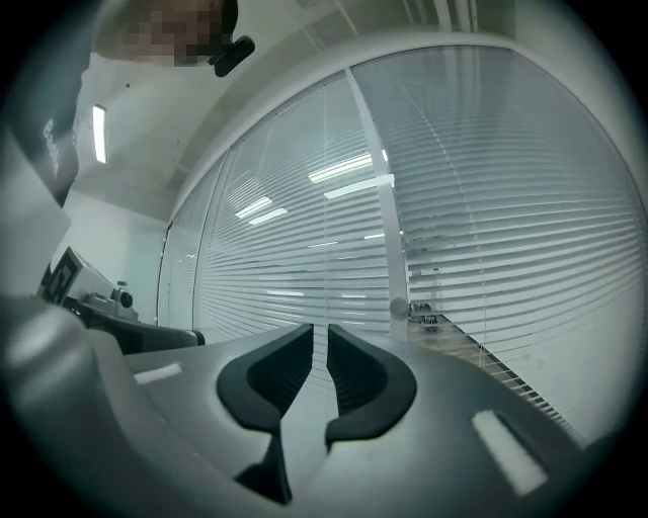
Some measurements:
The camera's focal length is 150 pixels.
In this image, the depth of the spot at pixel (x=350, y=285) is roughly 34.3 centimeters.
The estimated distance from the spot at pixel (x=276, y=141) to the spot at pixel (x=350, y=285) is 74.6 centimeters.
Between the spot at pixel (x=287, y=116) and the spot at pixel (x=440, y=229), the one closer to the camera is the spot at pixel (x=440, y=229).
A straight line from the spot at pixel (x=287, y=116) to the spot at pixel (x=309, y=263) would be 82.4 centimeters long.
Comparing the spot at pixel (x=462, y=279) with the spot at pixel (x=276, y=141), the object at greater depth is the spot at pixel (x=276, y=141).
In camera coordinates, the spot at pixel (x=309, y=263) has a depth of 41.2 centimeters.
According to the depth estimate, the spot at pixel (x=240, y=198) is 67.4 centimeters from the camera.
